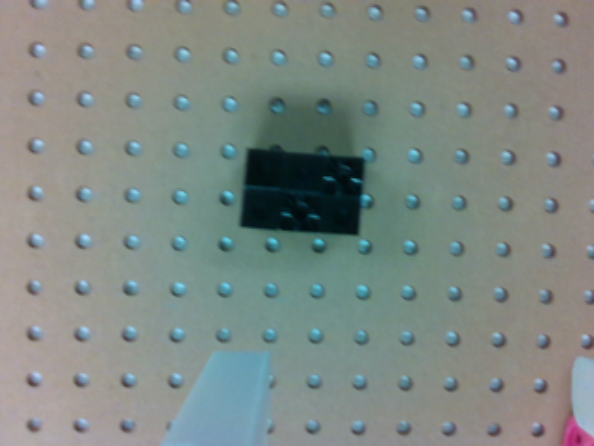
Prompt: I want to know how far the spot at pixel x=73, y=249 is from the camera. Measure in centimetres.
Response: The camera is 30.8 centimetres from the spot at pixel x=73, y=249.

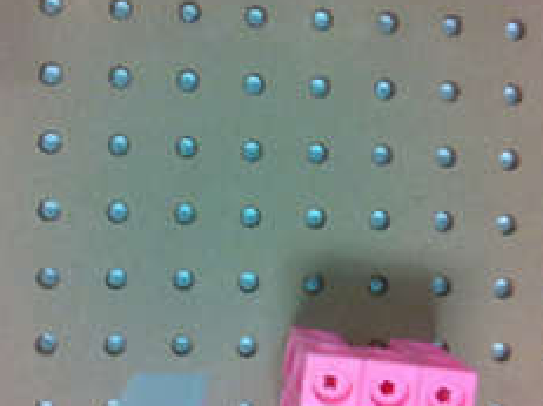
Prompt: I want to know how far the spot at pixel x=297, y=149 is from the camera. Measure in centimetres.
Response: The camera is 27.8 centimetres from the spot at pixel x=297, y=149.

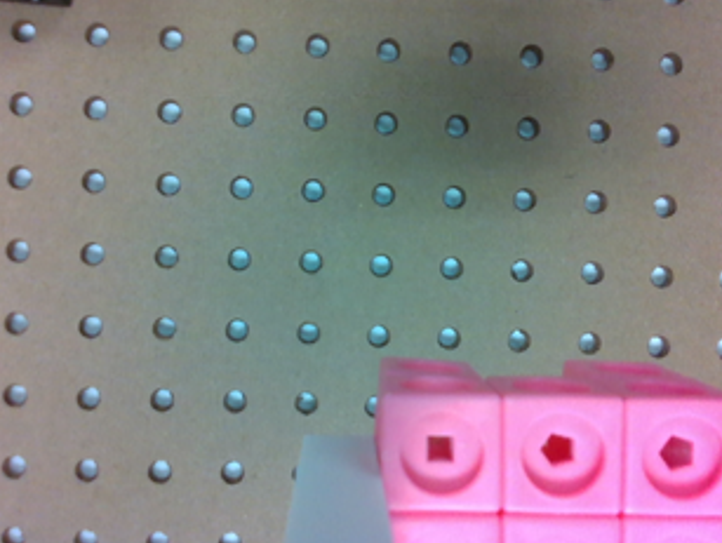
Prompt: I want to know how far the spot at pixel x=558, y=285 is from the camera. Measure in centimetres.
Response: The camera is 26.1 centimetres from the spot at pixel x=558, y=285.

